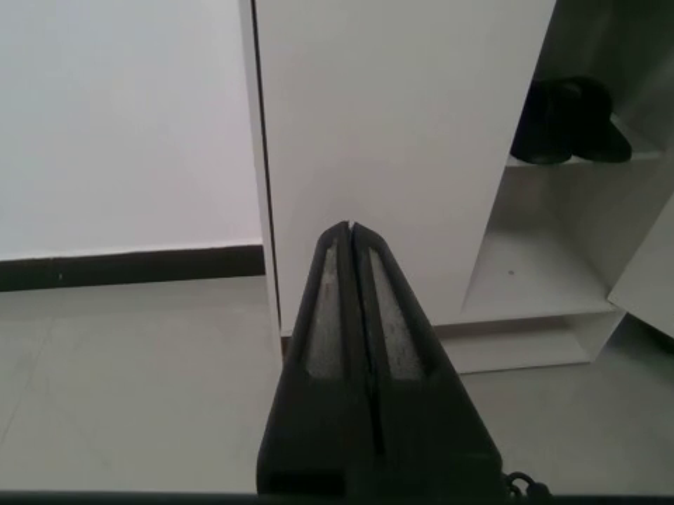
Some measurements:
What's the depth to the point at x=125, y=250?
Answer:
845 mm
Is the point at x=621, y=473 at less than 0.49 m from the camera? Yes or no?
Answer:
No
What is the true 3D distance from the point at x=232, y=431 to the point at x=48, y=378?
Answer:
334 mm
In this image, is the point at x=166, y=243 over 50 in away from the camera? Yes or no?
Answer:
No
